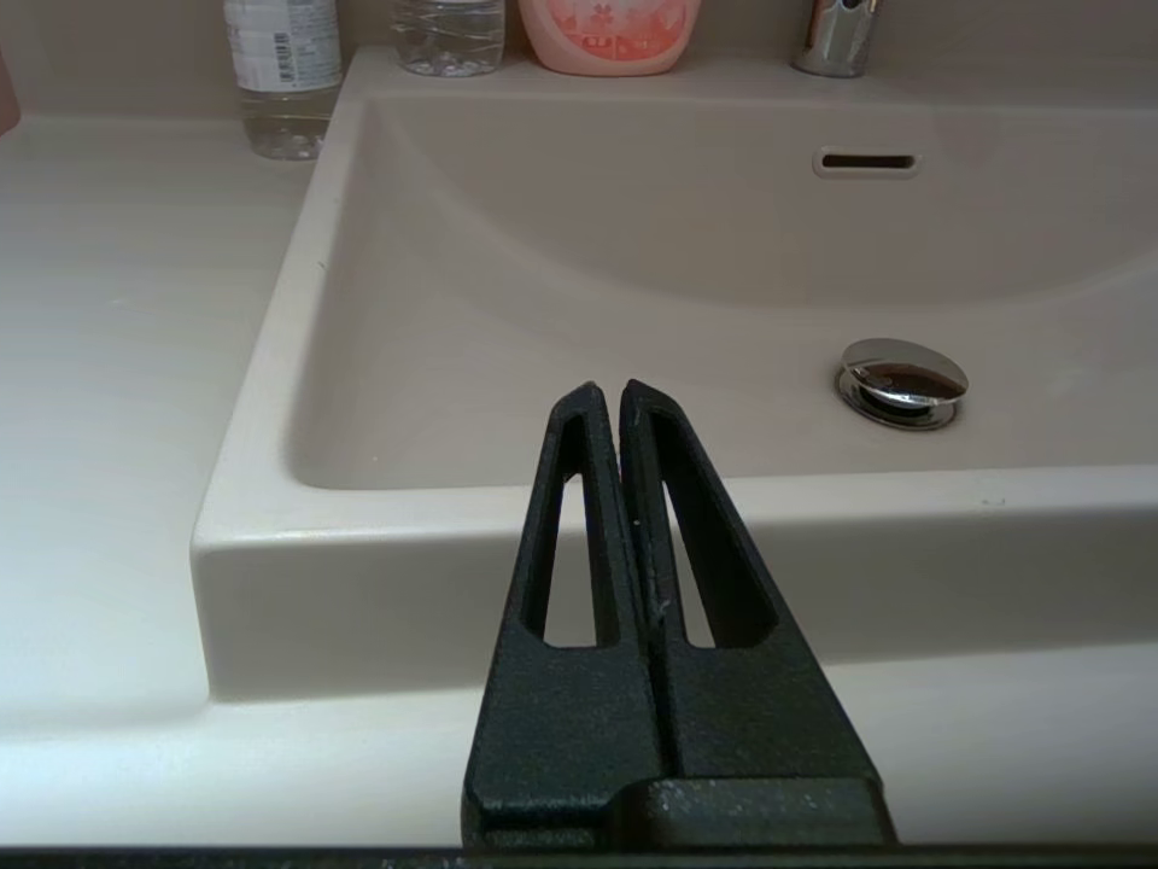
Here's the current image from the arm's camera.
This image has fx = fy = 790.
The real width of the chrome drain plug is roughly 6.0 cm.
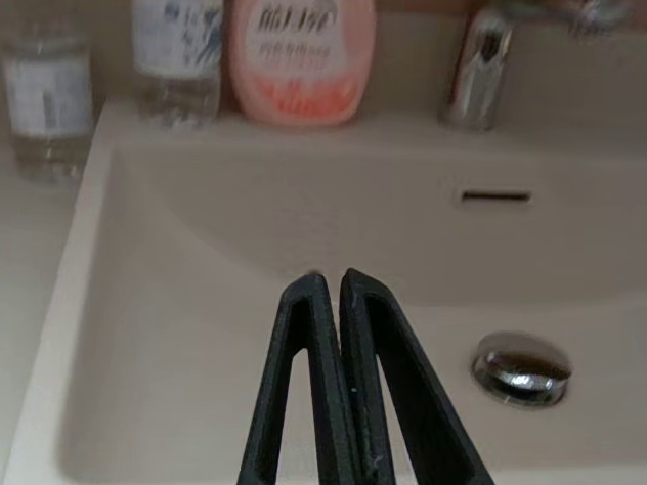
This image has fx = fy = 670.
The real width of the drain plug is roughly 6.3 cm.
